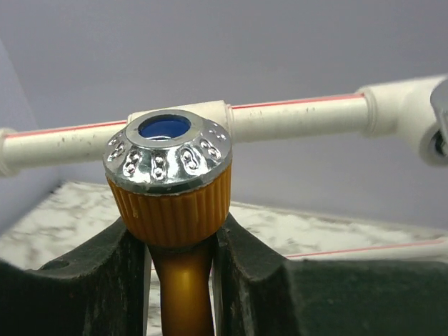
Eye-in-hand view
From fingertips to the ribbed knob near x=168, y=171, what's the distance? Answer: 0.069 m
Is the separation between the golden stem near x=181, y=293 and the tool tip below 0.04 m? Answer: No
